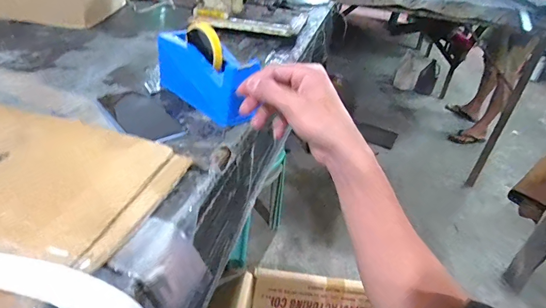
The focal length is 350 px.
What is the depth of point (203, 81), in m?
0.52
